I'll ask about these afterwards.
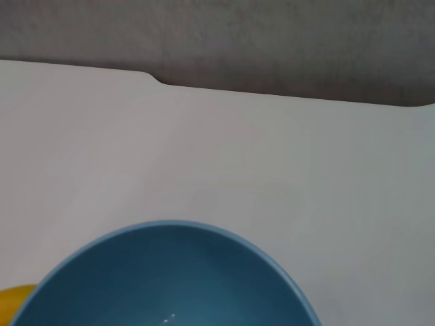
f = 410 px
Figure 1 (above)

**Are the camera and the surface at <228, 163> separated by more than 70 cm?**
no

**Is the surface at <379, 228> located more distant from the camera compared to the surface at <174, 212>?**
no

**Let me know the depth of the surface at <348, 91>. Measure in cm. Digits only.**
53.7

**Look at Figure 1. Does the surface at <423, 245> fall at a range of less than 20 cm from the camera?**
no

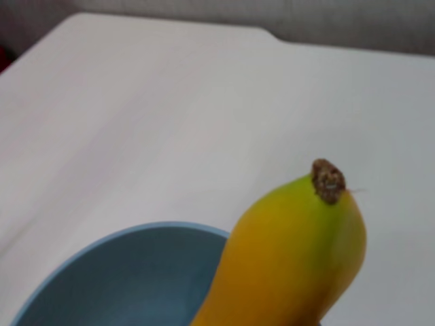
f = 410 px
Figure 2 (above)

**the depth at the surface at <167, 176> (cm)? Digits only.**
43.5

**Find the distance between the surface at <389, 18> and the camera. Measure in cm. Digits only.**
47.5

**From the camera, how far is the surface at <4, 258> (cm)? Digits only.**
42.0

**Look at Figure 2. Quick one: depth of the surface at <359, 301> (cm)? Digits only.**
29.7

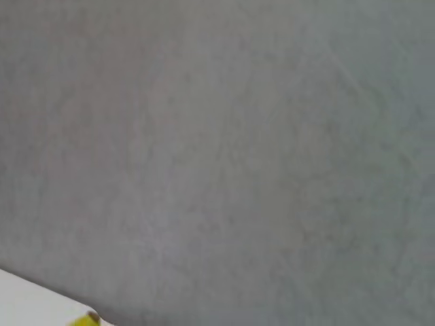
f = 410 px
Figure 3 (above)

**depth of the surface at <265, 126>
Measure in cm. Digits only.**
56.6

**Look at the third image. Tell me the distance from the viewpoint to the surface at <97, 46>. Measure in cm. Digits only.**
67.6

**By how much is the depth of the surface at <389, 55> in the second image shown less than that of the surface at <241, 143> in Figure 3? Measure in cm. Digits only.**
11.2

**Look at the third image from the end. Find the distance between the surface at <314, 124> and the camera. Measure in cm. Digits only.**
48.3

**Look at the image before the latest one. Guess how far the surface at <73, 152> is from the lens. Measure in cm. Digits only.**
50.5

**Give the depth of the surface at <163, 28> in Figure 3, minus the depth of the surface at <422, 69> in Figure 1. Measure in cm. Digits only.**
15.2

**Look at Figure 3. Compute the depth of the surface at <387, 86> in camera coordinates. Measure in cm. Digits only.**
51.0

